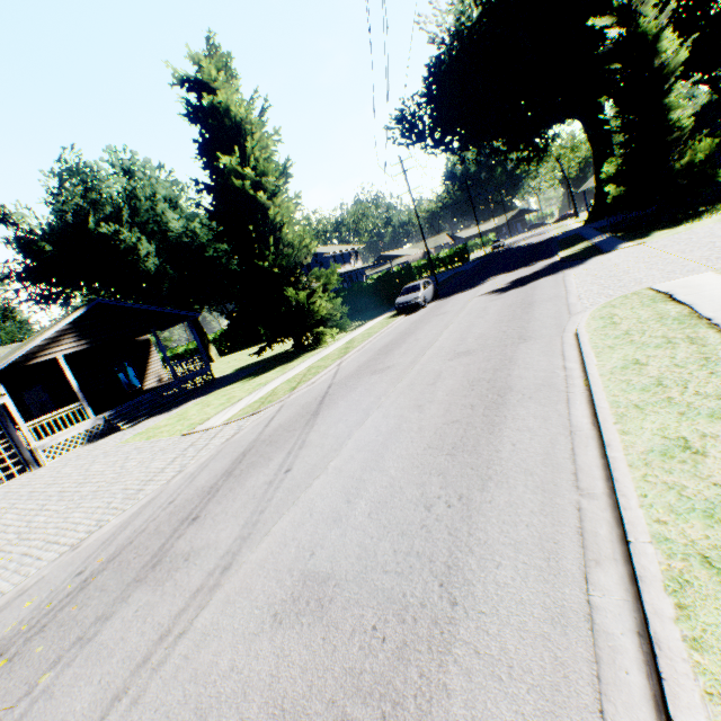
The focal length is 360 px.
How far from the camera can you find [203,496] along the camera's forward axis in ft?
23.9

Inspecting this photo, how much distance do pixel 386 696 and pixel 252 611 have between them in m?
1.89

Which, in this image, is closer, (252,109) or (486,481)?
(486,481)

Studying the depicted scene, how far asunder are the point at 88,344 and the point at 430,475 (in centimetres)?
2026

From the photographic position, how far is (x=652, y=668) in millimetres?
2379

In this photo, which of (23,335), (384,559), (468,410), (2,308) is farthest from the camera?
(2,308)

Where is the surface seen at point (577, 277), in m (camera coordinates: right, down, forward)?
(9.18, -3.51, 15.27)

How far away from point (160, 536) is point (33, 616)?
180cm

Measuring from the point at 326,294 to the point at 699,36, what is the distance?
49129 millimetres

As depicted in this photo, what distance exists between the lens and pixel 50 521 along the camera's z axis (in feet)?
29.7

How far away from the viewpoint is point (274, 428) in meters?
9.92

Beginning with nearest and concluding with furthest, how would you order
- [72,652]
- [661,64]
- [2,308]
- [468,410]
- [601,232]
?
[72,652]
[468,410]
[661,64]
[601,232]
[2,308]

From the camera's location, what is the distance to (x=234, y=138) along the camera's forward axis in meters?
20.8

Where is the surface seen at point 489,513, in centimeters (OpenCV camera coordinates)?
(150, 177, 419)

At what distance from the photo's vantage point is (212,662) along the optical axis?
3541 mm

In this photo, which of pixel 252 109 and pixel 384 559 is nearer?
pixel 384 559

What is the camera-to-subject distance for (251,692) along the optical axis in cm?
313

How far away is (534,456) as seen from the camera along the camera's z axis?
490 cm

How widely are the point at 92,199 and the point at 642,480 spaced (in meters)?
39.8

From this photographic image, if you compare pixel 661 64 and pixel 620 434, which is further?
pixel 661 64

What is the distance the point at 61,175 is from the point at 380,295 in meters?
28.7

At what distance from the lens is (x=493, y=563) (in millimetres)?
3533

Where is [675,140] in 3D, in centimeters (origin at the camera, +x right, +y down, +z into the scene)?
(1879, -1314, 2152)
